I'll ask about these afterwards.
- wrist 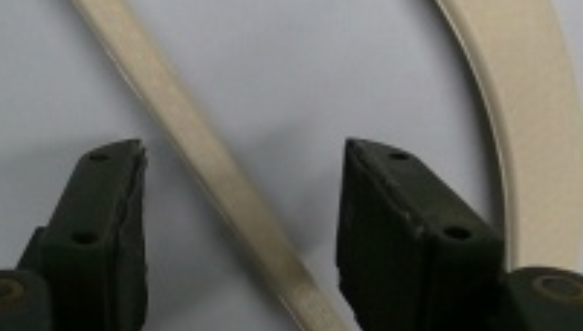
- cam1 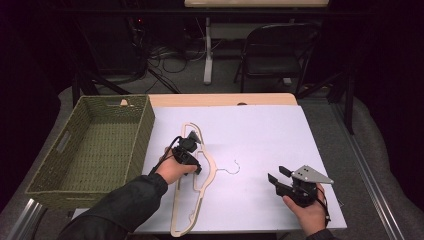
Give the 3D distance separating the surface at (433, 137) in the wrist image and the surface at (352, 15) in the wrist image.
1.1in
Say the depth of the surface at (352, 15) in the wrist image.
4.5in
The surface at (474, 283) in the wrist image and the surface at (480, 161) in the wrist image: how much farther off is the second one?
2.0in
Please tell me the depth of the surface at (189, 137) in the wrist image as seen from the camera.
4.1in
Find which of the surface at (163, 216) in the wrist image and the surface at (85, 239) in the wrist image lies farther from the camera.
The surface at (163, 216) in the wrist image
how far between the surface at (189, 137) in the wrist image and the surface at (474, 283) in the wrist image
2.0in
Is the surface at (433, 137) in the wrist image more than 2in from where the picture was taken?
Yep
